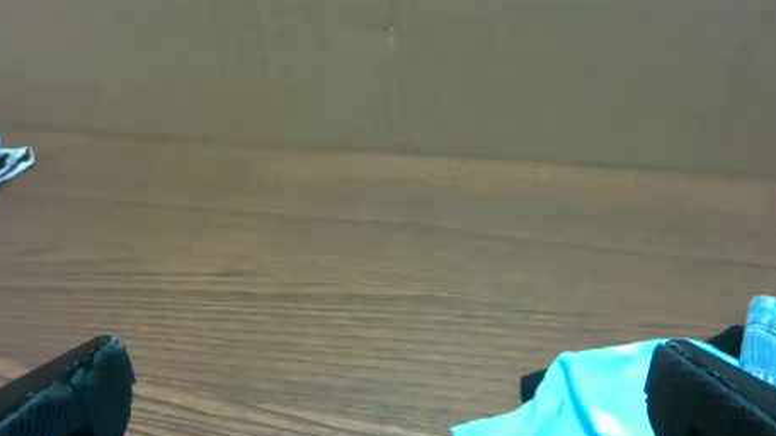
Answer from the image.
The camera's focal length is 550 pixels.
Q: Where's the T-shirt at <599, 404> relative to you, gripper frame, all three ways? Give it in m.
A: right: 0.109, down: 0.160 and forward: 0.136
